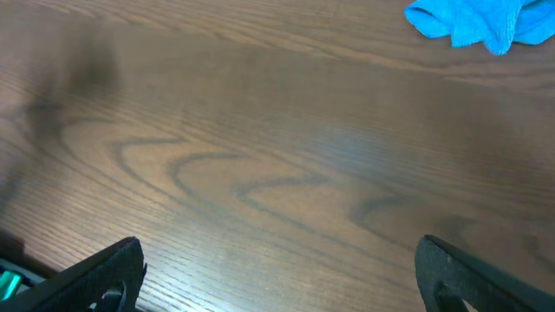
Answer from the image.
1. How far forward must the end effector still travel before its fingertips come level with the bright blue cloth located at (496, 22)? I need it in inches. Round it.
13
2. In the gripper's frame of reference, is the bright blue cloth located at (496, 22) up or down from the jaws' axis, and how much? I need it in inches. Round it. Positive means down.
-3
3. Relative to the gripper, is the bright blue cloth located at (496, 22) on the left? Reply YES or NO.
NO.
